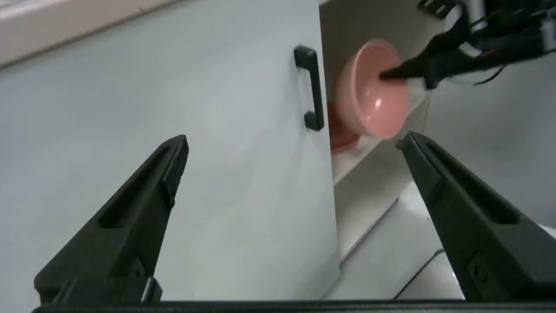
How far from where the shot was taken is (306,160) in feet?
1.22

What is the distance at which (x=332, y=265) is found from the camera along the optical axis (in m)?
0.58

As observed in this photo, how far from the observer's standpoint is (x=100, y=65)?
0.18m

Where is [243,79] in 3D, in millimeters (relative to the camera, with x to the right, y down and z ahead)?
(-31, -73, 256)

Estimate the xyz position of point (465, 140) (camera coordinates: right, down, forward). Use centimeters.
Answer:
(42.5, -4.9, 65.2)

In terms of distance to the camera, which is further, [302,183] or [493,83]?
[493,83]

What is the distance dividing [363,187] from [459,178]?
748mm

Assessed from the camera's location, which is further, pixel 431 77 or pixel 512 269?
pixel 431 77

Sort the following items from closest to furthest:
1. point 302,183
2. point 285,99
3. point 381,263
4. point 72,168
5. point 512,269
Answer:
point 512,269 < point 72,168 < point 285,99 < point 302,183 < point 381,263

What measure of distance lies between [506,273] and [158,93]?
8.40 inches

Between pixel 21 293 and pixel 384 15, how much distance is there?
69.7 cm

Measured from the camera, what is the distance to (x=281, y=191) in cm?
36.2

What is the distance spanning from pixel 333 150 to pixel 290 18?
310 millimetres

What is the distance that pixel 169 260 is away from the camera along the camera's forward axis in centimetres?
27.8

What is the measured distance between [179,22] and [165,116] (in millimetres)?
68

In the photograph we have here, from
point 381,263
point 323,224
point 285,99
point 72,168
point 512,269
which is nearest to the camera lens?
point 512,269

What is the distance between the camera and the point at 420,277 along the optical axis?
737 millimetres

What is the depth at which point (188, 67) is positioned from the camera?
0.708 ft

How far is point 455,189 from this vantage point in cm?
9.5

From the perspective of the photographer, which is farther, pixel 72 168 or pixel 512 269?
pixel 72 168

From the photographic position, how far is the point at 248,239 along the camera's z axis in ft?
1.15

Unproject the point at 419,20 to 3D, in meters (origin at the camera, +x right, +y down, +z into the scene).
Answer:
(0.279, -0.281, 0.566)

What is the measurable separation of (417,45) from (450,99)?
0.450 feet
